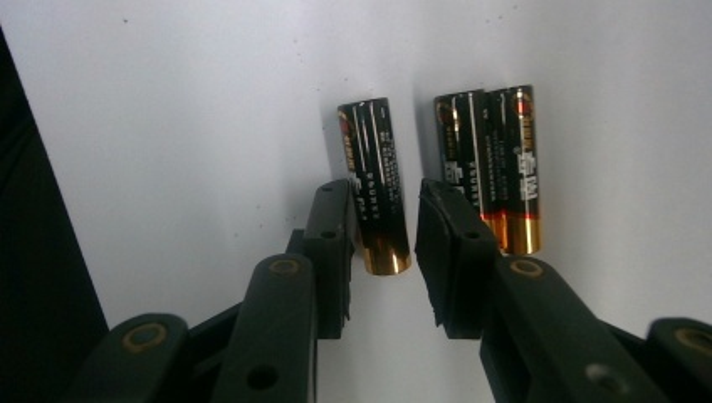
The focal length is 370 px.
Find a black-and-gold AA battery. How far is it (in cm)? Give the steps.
Position in the image: (365, 116)
Opposite edges: (361, 101), (392, 275)
Apparent size = √((392 - 361)² + (275 - 101)²) = 177 px
True size ≈ 4.7 cm
Depth = focal length × true size / apparent size = 370 × 4.7 / 177 = 9.8 cm
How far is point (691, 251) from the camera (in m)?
0.134
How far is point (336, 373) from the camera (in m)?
0.125
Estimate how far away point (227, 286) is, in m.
0.113
